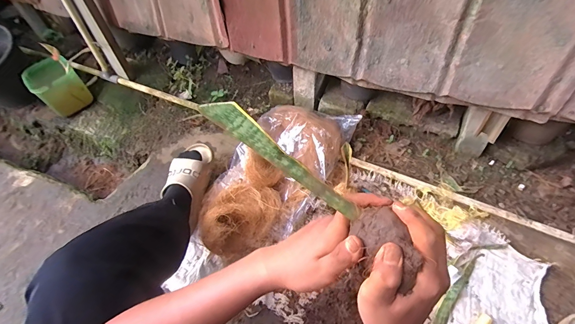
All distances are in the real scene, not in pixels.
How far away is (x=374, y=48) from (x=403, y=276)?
0.618 m

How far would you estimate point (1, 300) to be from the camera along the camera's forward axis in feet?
2.575

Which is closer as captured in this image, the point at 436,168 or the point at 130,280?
the point at 130,280

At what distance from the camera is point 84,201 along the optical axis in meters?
0.938

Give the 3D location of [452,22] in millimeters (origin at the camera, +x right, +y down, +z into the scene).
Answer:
(342, -290, 658)

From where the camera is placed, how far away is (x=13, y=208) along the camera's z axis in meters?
0.931

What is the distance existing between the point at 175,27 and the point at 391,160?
2.646 ft

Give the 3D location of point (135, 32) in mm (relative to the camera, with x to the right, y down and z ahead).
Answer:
(-522, -445, 1085)

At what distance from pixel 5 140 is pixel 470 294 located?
65.97 inches

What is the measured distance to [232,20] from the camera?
882 mm

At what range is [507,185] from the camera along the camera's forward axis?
3.007 feet

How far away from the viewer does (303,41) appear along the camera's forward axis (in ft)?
2.692

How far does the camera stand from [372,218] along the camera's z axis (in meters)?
0.299

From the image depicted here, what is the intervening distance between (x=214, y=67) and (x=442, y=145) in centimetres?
93.5

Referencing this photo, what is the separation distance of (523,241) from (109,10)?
1.439 meters

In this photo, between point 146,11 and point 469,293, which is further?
point 146,11

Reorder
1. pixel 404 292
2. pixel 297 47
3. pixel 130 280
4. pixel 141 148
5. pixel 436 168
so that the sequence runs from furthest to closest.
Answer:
pixel 141 148
pixel 436 168
pixel 297 47
pixel 130 280
pixel 404 292

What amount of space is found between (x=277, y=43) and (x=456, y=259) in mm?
732

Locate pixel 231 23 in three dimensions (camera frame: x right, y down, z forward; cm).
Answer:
(-15.7, -38.9, 89.0)

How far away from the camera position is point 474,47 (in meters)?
0.668

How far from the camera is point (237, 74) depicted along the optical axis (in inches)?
51.10

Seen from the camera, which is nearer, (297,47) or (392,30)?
(392,30)

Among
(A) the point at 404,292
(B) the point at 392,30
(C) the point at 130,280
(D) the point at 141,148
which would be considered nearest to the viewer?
(A) the point at 404,292
